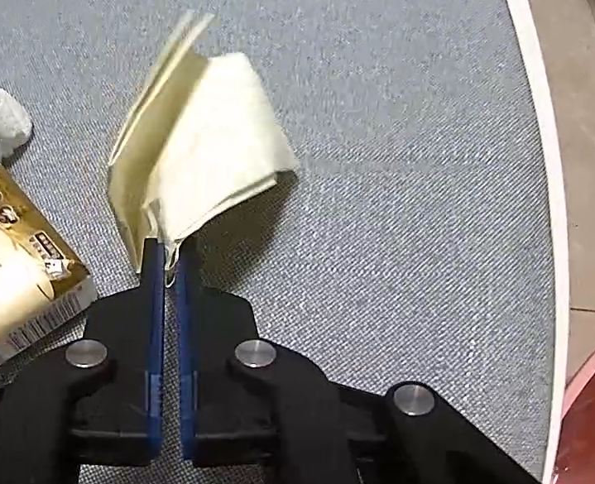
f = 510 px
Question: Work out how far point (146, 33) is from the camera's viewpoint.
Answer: 0.202 metres

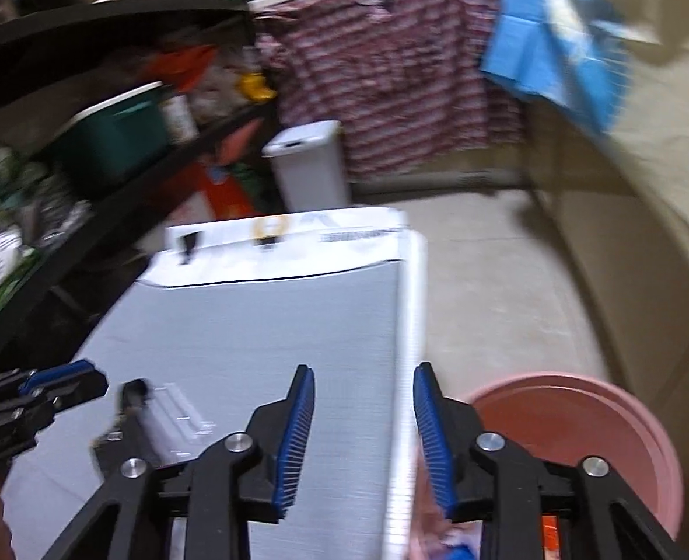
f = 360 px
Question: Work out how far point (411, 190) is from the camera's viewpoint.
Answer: 1.275 metres

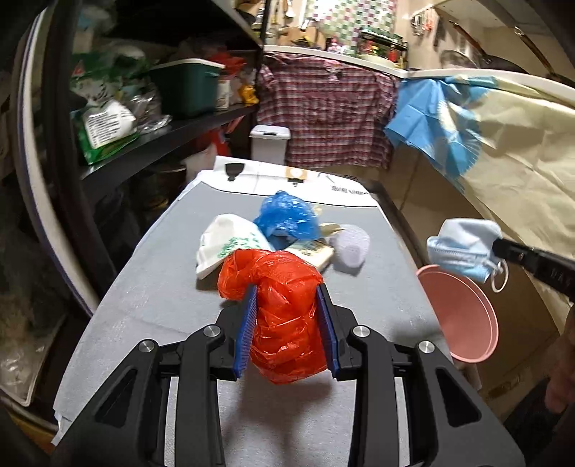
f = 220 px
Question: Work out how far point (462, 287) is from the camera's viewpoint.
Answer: 0.397 metres

